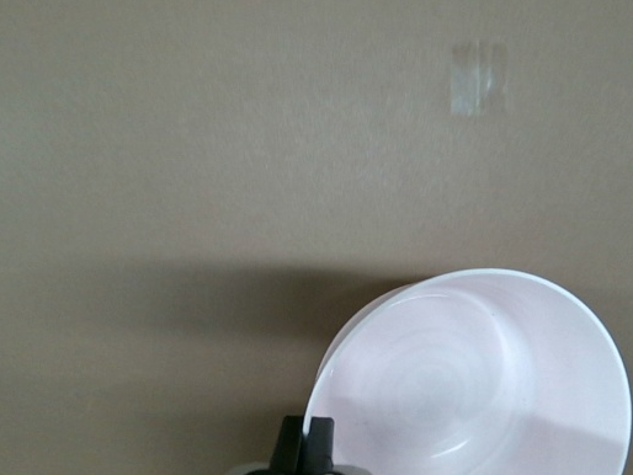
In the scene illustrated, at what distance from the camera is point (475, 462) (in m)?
0.191

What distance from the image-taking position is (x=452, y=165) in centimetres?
19.1

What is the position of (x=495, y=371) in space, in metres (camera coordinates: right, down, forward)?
(0.075, 0.056, 0.192)

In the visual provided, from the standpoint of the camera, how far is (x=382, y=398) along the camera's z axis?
0.644ft

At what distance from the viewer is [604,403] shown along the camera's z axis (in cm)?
15.9

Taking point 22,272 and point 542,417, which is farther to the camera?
point 22,272

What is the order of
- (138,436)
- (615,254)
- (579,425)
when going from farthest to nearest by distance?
(138,436) > (615,254) > (579,425)

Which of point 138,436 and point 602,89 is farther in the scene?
point 138,436

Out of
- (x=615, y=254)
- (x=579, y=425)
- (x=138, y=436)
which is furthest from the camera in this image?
(x=138, y=436)

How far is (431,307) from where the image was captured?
191mm

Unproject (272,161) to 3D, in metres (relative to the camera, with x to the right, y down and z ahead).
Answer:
(-0.017, -0.030, 0.195)

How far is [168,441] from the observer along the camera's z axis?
20.8 centimetres

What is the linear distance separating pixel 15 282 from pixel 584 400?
0.765 ft

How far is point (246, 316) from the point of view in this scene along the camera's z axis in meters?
0.201

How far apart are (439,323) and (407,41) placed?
0.112 m

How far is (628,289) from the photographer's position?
0.621ft

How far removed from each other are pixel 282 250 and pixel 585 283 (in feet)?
0.412

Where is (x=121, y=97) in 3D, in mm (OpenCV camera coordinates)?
(-78, -56, 197)

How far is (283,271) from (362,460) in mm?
85

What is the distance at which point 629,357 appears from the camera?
7.51 inches

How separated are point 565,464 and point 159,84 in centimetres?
21.3

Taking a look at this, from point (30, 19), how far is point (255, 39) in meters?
0.088

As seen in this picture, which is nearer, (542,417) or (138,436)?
(542,417)
